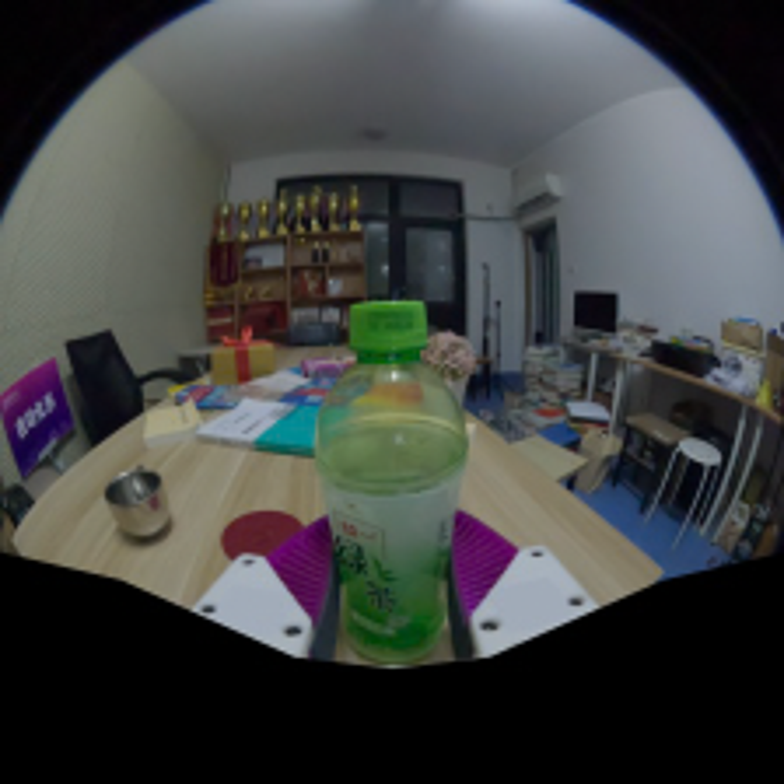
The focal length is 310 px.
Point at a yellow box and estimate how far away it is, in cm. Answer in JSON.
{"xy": [239, 358], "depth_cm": 80.4}
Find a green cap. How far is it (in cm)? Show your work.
Location: (390, 330)
Endpoints: (351, 332), (425, 332)
Size in pixels = 425 - 351 = 74 px
True size ~ 2.4 cm
Distance from the camera = focal length * true size / size in pixels = 310 * 2.4 / 74 = 10.1 cm
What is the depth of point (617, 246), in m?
1.736
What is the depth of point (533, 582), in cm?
7.3
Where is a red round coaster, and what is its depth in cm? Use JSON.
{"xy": [264, 537], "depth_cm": 25.0}
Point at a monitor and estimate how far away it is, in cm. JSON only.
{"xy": [600, 313], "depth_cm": 203.1}
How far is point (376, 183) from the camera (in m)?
3.040
